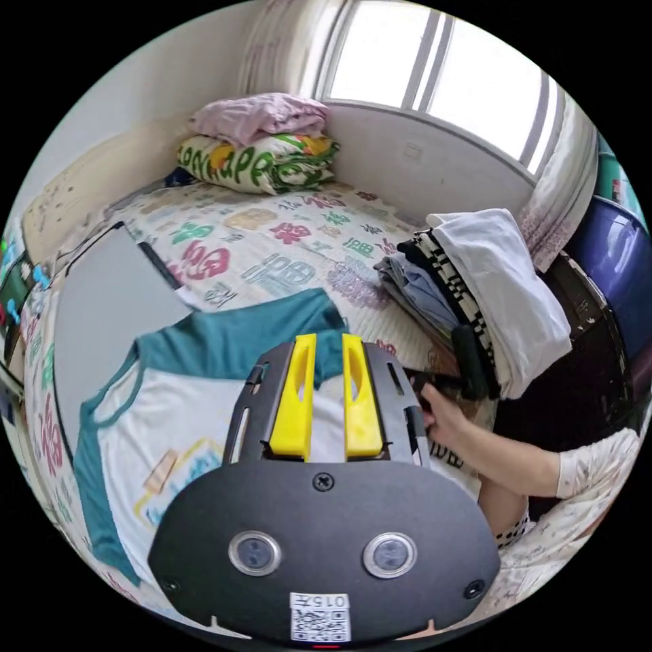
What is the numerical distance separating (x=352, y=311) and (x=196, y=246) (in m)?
0.587

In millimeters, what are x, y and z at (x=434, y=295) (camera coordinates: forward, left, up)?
(426, -265, 92)

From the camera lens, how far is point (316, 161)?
912 millimetres

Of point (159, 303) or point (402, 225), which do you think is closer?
point (159, 303)

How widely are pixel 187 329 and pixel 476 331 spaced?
0.653 m

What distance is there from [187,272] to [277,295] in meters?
0.312

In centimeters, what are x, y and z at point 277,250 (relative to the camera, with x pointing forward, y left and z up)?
(58.1, 16.4, 26.9)

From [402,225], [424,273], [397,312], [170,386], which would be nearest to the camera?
[170,386]

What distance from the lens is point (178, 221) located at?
640 millimetres

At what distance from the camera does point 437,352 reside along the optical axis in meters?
0.458

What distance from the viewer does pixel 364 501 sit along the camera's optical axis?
4.1 cm

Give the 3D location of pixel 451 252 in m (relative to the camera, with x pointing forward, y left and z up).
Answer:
(0.337, -0.265, 0.171)

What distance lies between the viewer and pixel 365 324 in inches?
18.47

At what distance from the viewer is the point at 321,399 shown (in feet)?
1.146

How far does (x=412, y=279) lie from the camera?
44.7cm

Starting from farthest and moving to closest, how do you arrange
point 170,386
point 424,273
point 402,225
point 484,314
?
point 402,225 → point 424,273 → point 484,314 → point 170,386

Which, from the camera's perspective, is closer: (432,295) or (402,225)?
(432,295)

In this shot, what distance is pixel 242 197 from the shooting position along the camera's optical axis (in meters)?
0.846

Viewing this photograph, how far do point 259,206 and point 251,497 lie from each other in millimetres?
1048

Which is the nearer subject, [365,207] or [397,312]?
[397,312]

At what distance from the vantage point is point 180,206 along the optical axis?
2.434ft

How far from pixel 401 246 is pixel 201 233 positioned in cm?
72.8

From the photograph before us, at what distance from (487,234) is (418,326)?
0.306 m
